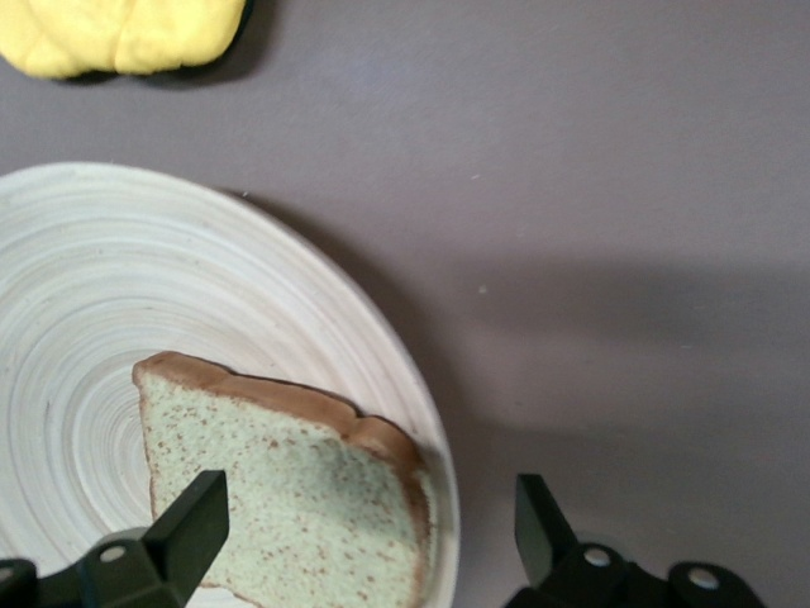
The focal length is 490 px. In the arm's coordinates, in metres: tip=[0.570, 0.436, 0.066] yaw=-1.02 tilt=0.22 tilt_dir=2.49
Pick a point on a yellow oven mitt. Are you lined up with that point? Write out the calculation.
Yellow oven mitt: at (52, 38)
Going straight down, the gripper lands at: (387, 461)
Offset right in the image ≈ -0.148 m
Offset up in the image ≈ 0.162 m
Image right, in the arm's axes = (cos(yaw), sin(yaw)) = (cos(-1.02), sin(-1.02)) = (0.523, -0.852)
Image up, in the arm's axes = (-sin(yaw), cos(yaw)) = (0.852, 0.523)
Move = offset right × image right + offset up × image up = -0.148 × (0.523, -0.852) + 0.162 × (0.852, 0.523) = (0.061, 0.211) m
New position = tip + move = (0.570, 0.436) + (0.061, 0.211) = (0.631, 0.647) m
Distance to move = √(0.061² + 0.211²) = 0.220 m
Lined up (within 0.02 m)? 0.220 ≥ 0.02, so no
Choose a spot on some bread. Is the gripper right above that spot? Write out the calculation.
Bread: at (330, 500)
Going straight down, the gripper lands at: (387, 461)
Offset right in the image ≈ -0.025 m
Offset up in the image ≈ -0.022 m
Image right, in the arm's axes = (cos(yaw), sin(yaw)) = (cos(-1.02), sin(-1.02)) = (0.523, -0.852)
Image up, in the arm's axes = (-sin(yaw), cos(yaw)) = (0.852, 0.523)
Move = offset right × image right + offset up × image up = -0.025 × (0.523, -0.852) + (-0.022) × (0.852, 0.523) = (-0.032, 0.010) m
New position = tip + move = (0.570, 0.436) + (-0.032, 0.010) = (0.538, 0.446) m
Distance to move = √((-0.032)² + 0.010²) = 0.034 m
Lined up (within 0.02 m)? 0.034 ≥ 0.02, so no
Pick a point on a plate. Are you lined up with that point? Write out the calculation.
Plate: at (128, 265)
Going straight down, the gripper lands at: (387, 461)
Offset right in the image ≈ -0.123 m
Offset up in the image ≈ 0.067 m
Image right, in the arm's axes = (cos(yaw), sin(yaw)) = (cos(-1.02), sin(-1.02)) = (0.523, -0.852)
Image up, in the arm's axes = (-sin(yaw), cos(yaw)) = (0.852, 0.523)
Move = offset right × image right + offset up × image up = -0.123 × (0.523, -0.852) + 0.067 × (0.852, 0.523) = (-0.007, 0.140) m
New position = tip + move = (0.570, 0.436) + (-0.007, 0.140) = (0.563, 0.576) m
Distance to move = √((-0.007)² + 0.140²) = 0.140 m
Lined up (within 0.02 m)? 0.140 ≥ 0.02, so no
